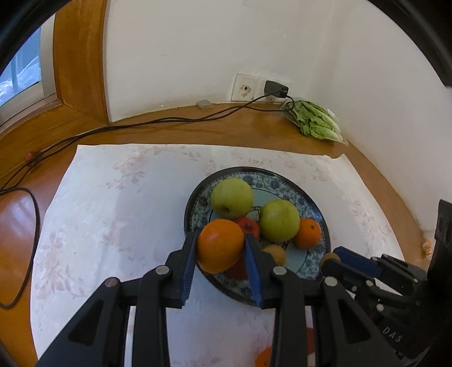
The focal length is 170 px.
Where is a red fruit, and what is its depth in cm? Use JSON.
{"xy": [248, 226], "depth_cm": 15.7}
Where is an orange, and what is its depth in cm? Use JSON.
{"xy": [220, 244], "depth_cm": 10.6}
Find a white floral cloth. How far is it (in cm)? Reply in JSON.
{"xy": [113, 219], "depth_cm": 16.4}
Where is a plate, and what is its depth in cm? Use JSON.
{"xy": [269, 186], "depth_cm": 23.4}
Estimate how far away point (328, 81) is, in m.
0.502
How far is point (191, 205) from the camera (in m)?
0.178
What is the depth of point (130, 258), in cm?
14.4
